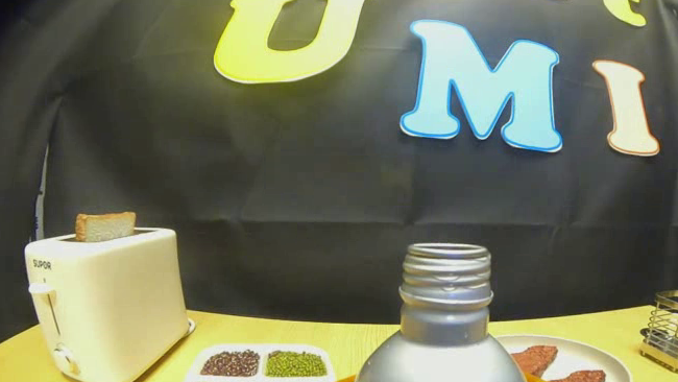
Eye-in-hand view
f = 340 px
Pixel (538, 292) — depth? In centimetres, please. The depth is 52 centimetres.
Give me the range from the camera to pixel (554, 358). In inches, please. About 11 inches from the camera.
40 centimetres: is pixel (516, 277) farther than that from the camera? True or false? True
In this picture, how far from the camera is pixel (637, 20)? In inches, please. 24 inches, roughly.
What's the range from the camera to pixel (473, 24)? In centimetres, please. The camera is 59 centimetres from pixel (473, 24).
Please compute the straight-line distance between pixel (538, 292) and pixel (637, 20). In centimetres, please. Somewhere around 100 centimetres.
